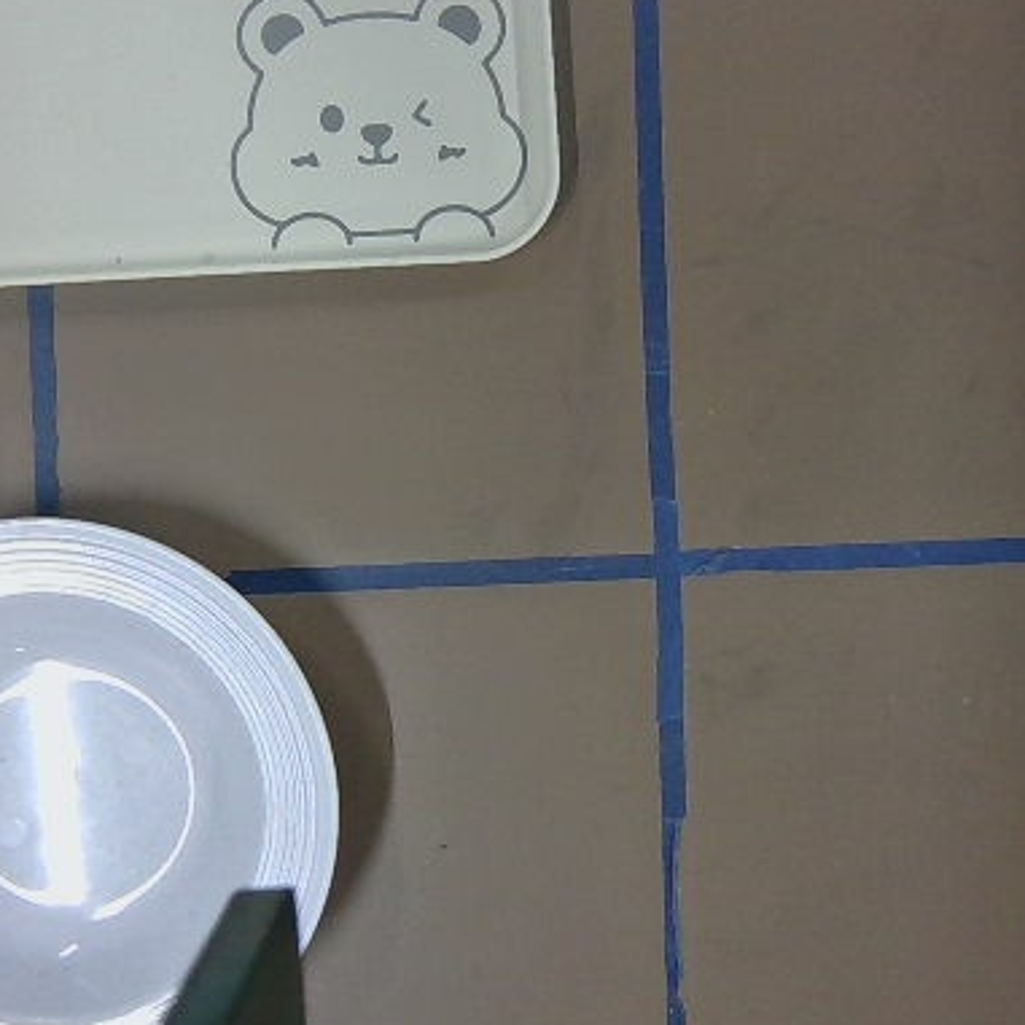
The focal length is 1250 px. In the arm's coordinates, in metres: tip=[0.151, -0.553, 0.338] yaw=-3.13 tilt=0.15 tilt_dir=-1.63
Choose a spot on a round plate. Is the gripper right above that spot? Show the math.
Round plate: at (33, 741)
Spot straight below the gripper: (607, 636)
Error right in the image ≈ -0.226 m
Error up in the image ≈ -0.036 m
Image right, in the arm's axes = (cos(yaw), sin(yaw)) = (cos(-3.13), sin(-3.13)) = (-1.000, -0.012)
Image up, in the arm's axes = (-sin(yaw), cos(yaw)) = (0.012, -1.000)
Move = error right × image right + error up × image up = -0.226 × (-1.000, -0.012) + (-0.036) × (0.012, -1.000) = (0.226, 0.039) m
Goal = tip + move = (0.151, -0.553) + (0.226, 0.039) = (0.377, -0.514) m
Length of the move = √(0.226² + 0.039²) = 0.229 m
Lined up (within 0.02 m)? 0.229 ≥ 0.02, so no
